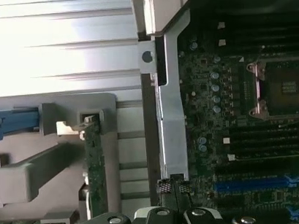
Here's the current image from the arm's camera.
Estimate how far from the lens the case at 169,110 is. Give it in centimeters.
20.9 cm

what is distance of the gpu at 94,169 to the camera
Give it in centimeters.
31.2 cm

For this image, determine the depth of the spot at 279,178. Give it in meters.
0.354 m

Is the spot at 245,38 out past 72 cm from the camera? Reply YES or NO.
NO

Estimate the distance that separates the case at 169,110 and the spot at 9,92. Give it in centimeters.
25.8 cm

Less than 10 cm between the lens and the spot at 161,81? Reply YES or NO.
NO

